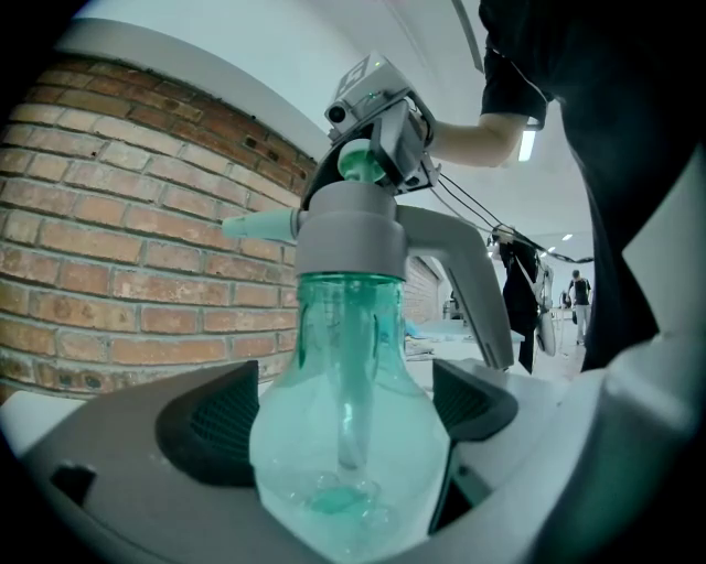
Q1. Tell me the distance from the viewpoint to the spot at [471, 183].
A1. 1987 mm

Q2. How much more distant from the viewpoint is the spot at [491, 202] than the spot at [278, 357]?
A2. 1643 mm

Q3. Give me the range from the camera to the spot at [220, 270].
A3. 297 mm

Q4. Estimate, in the real 3D scene, the distance from the spot at [487, 181] to the spot at [268, 371].
A4. 3201 mm

Q5. Give the depth of the spot at [487, 181] relative to the camera.
A5. 1857 mm

Q6. What's the distance to the spot at [445, 336] from the camera position?
A6. 900 mm

Q7. How far from the camera would you say the spot at [268, 371] is?
A7. 362 mm

